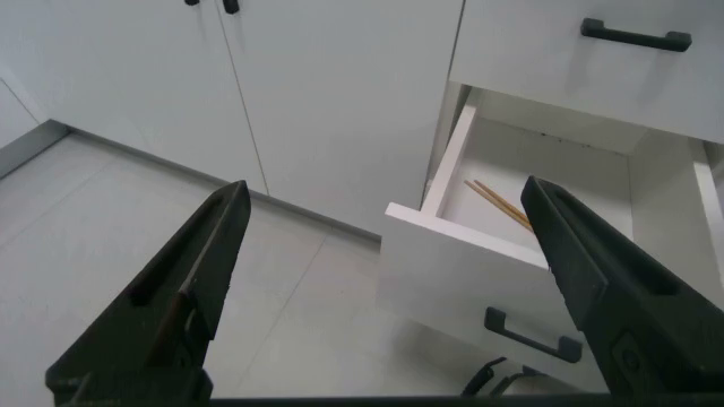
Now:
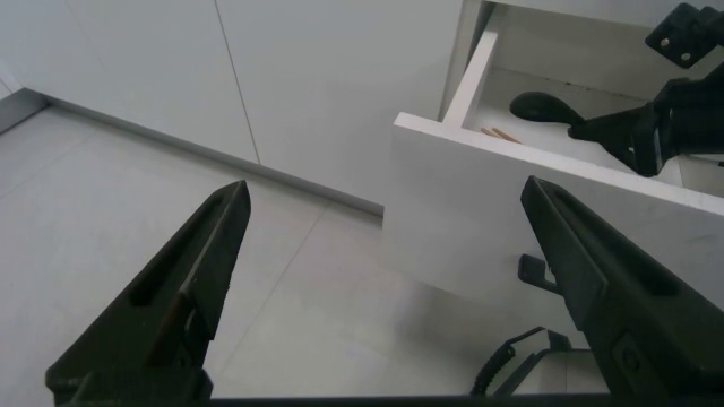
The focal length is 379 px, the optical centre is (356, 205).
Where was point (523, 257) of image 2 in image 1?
[488, 309]
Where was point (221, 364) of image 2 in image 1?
[236, 380]
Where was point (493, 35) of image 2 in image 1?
[472, 109]
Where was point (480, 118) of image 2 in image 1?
[463, 170]
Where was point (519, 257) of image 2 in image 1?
[485, 309]
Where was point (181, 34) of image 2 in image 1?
[200, 87]
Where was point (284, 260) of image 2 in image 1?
[291, 283]
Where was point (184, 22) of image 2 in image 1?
[204, 78]
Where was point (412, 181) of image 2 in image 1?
[400, 252]
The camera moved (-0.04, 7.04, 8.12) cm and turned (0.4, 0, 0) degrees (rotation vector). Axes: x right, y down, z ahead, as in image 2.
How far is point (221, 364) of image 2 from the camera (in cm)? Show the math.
In image 1: (236, 380)
Lens distortion: small
Corrected for the turn = (236, 380) rotated by (-0.4, 0, 0) degrees = (236, 383)
Shift in y = 383 − 364 = 19 px
Pixels from centre = 383 − 205 = 178 px
Depth = (focal length × move down − pixels from centre × move ahead) ÷ shift = (379 × 7.04 − 178 × 8.12) ÷ 19 = (2668.16 − 1445.36) ÷ 19 = 1222.8 ÷ 19 = 64.4 cm
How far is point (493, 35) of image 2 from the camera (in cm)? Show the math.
In image 1: (472, 109)
Lens distortion: small
Corrected for the turn = (472, 109) rotated by (-0.4, 0, 0) degrees = (472, 112)
Shift in y = 112 − 35 = 77 px
Pixels from centre = 112 − 205 = -93 px
Depth = (focal length × move down − pixels from centre × move ahead) ÷ shift = (379 × 7.04 − (-93) × 8.12) ÷ 77 = (2668.16 − (-755.16)) ÷ 77 = 3423.32 ÷ 77 = 44.5 cm
